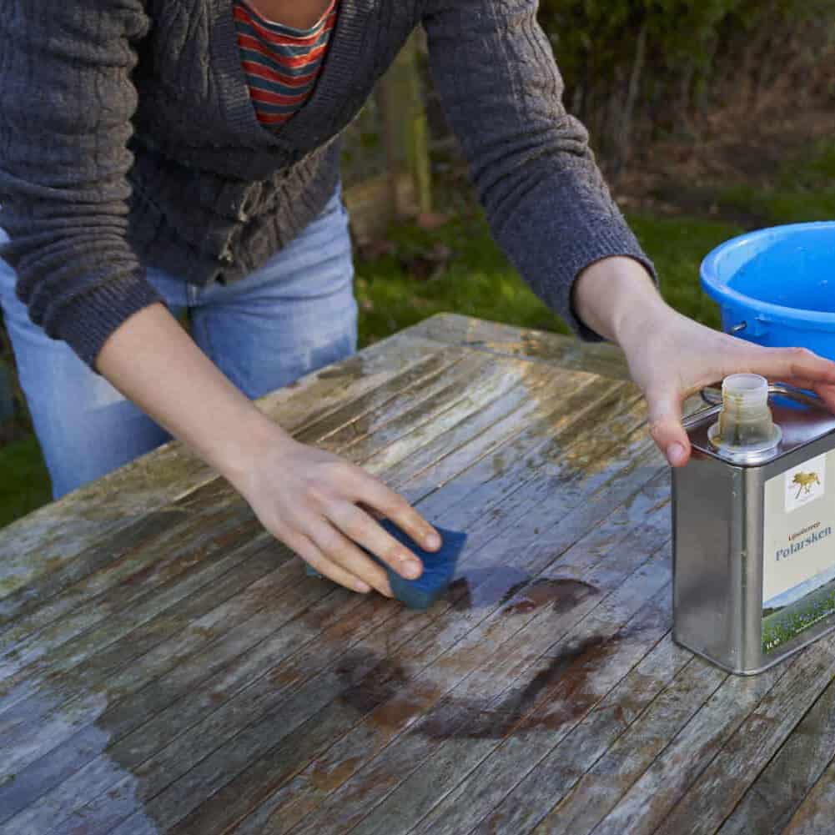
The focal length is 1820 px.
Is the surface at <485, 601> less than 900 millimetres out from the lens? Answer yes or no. No
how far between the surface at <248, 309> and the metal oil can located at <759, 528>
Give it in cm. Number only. 88.7
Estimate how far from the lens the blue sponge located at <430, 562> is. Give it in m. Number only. 1.602
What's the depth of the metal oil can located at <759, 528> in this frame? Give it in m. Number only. 1.431
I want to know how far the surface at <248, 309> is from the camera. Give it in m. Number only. 2.119
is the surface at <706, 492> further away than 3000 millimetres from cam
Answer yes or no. No
